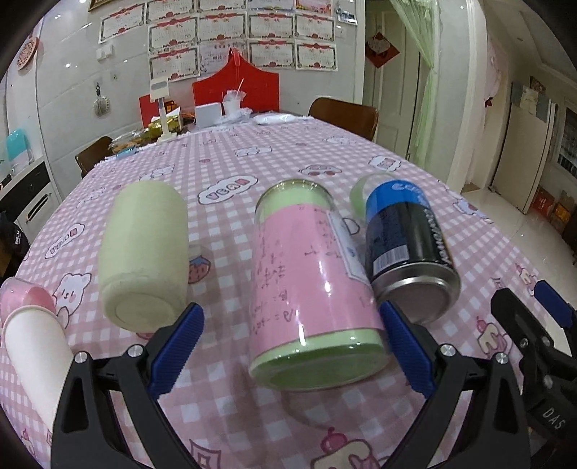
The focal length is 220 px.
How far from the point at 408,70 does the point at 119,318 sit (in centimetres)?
240.5

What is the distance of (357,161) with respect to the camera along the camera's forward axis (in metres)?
0.388

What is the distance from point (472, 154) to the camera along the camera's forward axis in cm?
151.3

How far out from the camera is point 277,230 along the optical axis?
0.414 ft

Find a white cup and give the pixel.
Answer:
(36,357)

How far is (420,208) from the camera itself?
0.142 m

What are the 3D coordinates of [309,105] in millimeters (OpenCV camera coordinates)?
(122, -841, 1196)

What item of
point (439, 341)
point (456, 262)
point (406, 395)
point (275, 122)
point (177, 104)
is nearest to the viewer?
point (406, 395)

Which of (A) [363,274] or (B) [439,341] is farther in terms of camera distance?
(B) [439,341]

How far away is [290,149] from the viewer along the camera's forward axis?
1.436 ft

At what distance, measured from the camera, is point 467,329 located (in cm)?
12.9

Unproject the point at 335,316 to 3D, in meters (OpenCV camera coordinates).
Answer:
(0.017, 0.028, 0.079)

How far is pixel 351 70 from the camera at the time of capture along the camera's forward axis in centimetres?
110.6

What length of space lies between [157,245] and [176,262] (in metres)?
0.017

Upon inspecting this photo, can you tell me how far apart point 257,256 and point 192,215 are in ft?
0.552

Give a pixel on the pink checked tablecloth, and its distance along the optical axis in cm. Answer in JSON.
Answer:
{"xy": [224, 170], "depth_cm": 36.1}

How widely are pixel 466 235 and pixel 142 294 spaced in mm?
335

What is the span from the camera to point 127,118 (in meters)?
0.827

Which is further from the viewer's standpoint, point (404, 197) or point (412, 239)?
point (404, 197)

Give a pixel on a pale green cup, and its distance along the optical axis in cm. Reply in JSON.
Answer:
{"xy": [144, 256], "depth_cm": 11.0}
